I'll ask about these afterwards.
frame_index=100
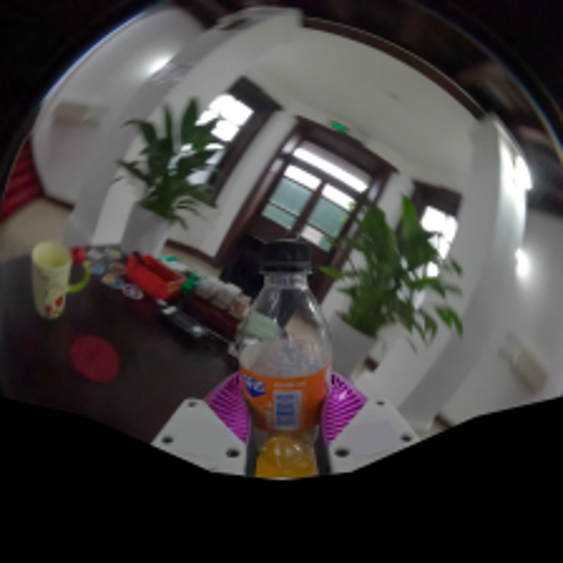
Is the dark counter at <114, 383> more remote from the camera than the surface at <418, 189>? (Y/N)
N
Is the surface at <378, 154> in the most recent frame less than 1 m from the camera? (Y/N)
N
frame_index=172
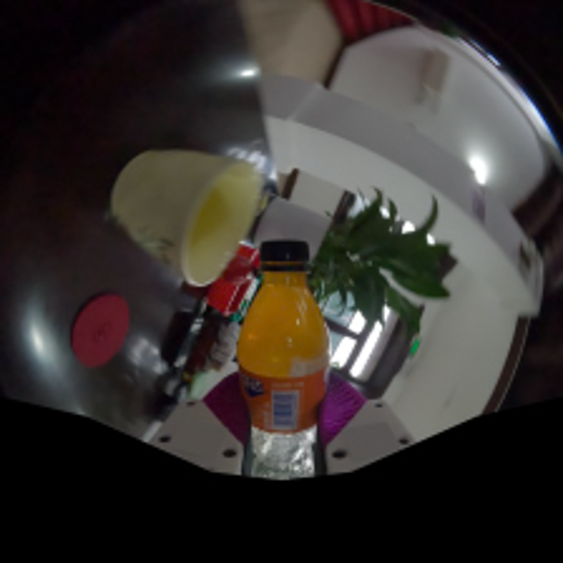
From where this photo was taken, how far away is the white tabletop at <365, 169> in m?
1.06 m
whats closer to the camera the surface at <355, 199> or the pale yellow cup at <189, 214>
the pale yellow cup at <189, 214>
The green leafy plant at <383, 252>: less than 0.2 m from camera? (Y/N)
N
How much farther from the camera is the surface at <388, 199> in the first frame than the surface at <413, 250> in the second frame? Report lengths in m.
2.55 m
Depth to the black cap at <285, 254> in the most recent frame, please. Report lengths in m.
0.10 m
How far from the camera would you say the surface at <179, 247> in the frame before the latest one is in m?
3.28 m
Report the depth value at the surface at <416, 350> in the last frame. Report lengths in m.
2.96 m
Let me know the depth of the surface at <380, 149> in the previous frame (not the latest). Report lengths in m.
2.80 m
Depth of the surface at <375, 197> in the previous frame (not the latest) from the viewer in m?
3.01 m
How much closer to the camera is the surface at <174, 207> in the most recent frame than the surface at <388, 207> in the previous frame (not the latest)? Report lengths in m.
2.89 m
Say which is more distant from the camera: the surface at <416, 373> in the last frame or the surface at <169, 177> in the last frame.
the surface at <416, 373> in the last frame
